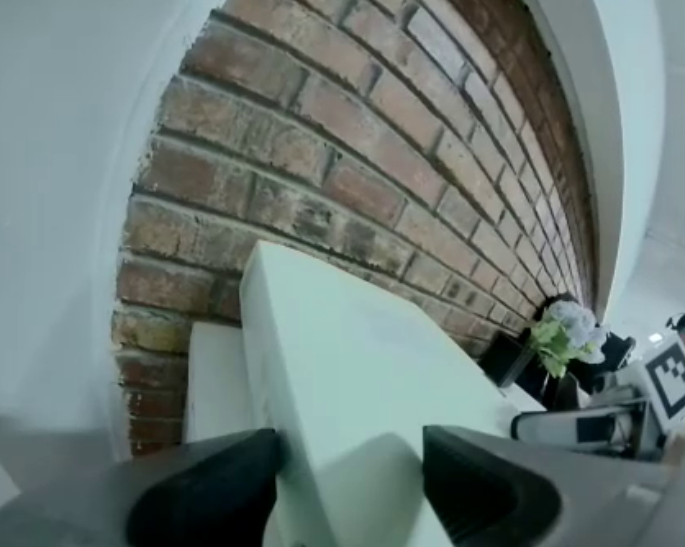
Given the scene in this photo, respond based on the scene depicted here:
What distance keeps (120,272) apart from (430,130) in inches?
15.60

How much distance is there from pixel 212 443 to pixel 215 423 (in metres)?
0.128

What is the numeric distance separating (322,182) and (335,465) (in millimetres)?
258

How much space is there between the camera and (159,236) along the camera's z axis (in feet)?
0.686

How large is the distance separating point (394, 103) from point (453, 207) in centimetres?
18.2

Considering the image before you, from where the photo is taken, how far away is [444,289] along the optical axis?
441 mm

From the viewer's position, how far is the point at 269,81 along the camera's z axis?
0.667 feet

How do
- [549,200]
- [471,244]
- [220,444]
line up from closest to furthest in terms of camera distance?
1. [220,444]
2. [471,244]
3. [549,200]

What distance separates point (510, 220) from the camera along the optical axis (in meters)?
0.465

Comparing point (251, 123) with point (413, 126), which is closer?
point (251, 123)

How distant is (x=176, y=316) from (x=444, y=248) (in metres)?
0.398

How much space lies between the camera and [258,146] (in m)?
0.223

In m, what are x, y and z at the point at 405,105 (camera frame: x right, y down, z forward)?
(0.075, -0.207, 0.273)

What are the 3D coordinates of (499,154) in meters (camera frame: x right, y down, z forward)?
(0.271, -0.214, 0.377)

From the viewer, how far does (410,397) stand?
0.112 meters

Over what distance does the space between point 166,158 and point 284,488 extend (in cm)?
25.9

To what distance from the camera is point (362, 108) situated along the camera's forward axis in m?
0.253

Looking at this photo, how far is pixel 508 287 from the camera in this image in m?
0.571

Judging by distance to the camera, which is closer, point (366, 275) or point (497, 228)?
point (366, 275)

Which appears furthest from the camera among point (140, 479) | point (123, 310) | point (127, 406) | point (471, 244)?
point (471, 244)

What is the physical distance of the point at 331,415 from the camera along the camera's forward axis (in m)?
0.088

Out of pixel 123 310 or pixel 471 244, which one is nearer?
pixel 123 310

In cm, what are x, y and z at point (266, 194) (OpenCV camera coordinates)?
(-7.7, -8.2, 24.4)
